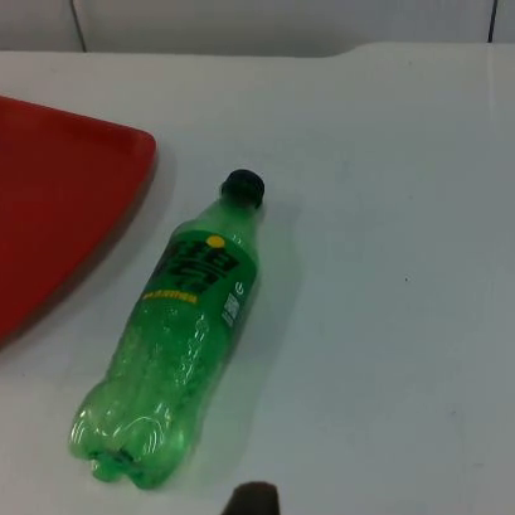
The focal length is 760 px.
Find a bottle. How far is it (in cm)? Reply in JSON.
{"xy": [136, 422], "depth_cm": 40.5}
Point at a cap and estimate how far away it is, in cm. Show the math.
Position in the image: (243, 185)
Edges: (227, 178), (263, 193)
Size in pixels = sqrt((263 - 227)^2 + (193 - 178)^2) = 39 px
True size ≈ 2.7 cm
Depth = focal length * true size / size in pixels = 760 * 2.7 / 39 = 52.6 cm
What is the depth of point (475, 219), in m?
0.567
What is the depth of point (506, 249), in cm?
54.5
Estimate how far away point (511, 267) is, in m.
0.533
